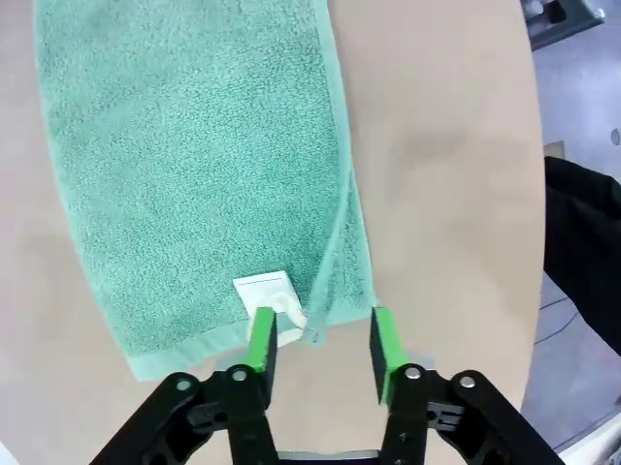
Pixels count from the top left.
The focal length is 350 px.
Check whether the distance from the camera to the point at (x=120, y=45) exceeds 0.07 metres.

Yes.

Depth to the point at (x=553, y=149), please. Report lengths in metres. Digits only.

1.153

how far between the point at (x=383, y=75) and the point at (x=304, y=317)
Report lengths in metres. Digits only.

0.152

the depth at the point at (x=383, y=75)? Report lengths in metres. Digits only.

0.180

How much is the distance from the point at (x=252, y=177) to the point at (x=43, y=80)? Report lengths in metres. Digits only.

0.154

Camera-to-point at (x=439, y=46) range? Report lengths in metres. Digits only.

0.176

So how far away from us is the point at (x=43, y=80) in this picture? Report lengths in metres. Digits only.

0.159

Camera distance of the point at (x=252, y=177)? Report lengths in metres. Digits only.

0.191

